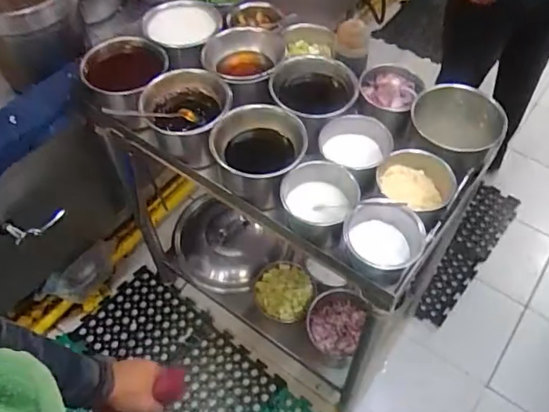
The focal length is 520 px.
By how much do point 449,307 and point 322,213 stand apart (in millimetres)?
899

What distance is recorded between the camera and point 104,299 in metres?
1.621

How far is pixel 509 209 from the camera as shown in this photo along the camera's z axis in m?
1.736

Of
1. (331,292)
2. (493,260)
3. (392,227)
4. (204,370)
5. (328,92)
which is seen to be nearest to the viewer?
(392,227)

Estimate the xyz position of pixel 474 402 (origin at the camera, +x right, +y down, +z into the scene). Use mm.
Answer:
(549, 539, 1408)

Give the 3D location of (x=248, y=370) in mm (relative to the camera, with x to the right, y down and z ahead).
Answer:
(-74, 465, 1467)

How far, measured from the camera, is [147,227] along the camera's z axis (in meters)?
1.505

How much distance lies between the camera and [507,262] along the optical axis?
1.638m

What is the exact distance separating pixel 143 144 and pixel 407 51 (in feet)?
5.019

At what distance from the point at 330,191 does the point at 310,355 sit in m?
0.630

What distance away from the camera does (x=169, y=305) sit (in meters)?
1.603

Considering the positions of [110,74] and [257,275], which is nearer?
[110,74]

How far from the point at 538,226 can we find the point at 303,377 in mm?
943

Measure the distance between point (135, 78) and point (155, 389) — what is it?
584 mm

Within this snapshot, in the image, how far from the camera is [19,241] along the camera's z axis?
1.059 metres

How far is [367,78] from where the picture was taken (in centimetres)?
93.7

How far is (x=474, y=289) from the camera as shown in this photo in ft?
5.231

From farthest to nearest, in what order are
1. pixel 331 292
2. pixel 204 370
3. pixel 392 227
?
1. pixel 204 370
2. pixel 331 292
3. pixel 392 227

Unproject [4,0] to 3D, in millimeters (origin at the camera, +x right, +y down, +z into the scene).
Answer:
(-544, -414, 1052)

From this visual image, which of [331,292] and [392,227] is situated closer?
[392,227]

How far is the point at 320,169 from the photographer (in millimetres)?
830

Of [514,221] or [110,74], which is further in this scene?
[514,221]

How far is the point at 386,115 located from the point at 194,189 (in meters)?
0.939
